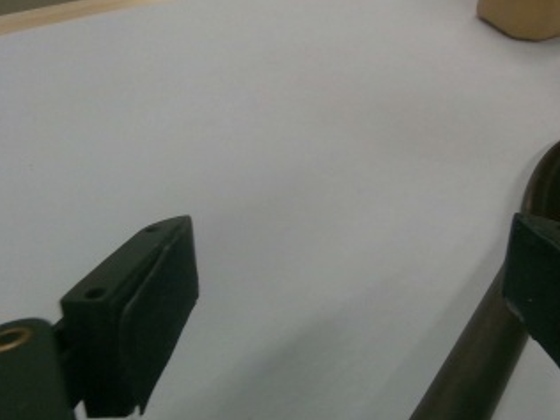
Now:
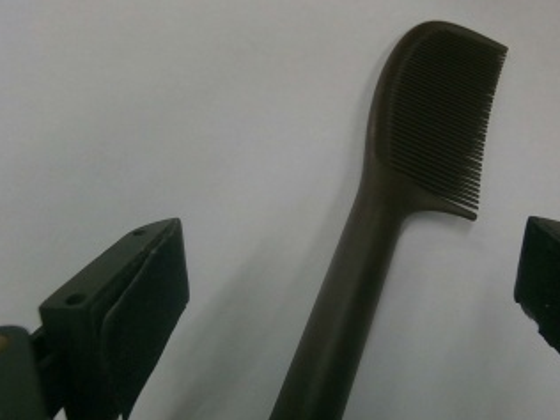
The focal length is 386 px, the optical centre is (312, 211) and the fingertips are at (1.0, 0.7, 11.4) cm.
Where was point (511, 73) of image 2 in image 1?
out of view
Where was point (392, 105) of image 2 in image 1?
[547, 190]
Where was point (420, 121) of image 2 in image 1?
out of view
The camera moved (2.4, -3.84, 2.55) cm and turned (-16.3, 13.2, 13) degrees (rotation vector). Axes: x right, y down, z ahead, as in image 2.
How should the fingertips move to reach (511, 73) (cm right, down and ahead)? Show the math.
In image 1: out of view, so can't triangulate
Depth ≈ 18.9 cm
Right of the camera = (x - centre x) · depth / focal length = (511 - 312) · 18.9 / 386 = 9.7 cm
Down from the camera = (y - centre y) · depth / focal length = (73 - 211) · 18.9 / 386 = -6.8 cm
Offset = (right, down, depth) - fingertips = (9.7, -6.8, 18.9) - (1.0, 0.7, 11.4) = (8.7, -7.5, 7.5) cm
Would closing now pinch that exact spot? no
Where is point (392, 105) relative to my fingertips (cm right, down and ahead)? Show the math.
In image 1: (547, 190)
Lens distortion: small
Corrected for the turn = (547, 190) rotated by (16.3, -13.2, -13) degrees = (429, 41)
Parallax in y = 41 - 105 = -64 px
Pixels from centre = 41 - 211 = -170 px
Depth = (focal length · move down - pixels from centre · move ahead) / parallax = (386 · (-3.84) - (-170) · 2.55) / (-64) = (-1482.24 - (-433.5)) / (-64) = -1048.74 / (-64) = 16.4 cm
Right of the camera = (x - centre x) · depth / focal length = (392 - 312) · 16.4 / 386 = 3.4 cm
Down from the camera = (y - centre y) · depth / focal length = (105 - 211) · 16.4 / 386 = -4.5 cm
Offset = (right, down, depth) - fingertips = (3.4, -4.5, 16.4) - (1.0, 0.7, 11.4) = (2.4, -5.2, 5.0) cm
Would closing now pinch that exact spot? no
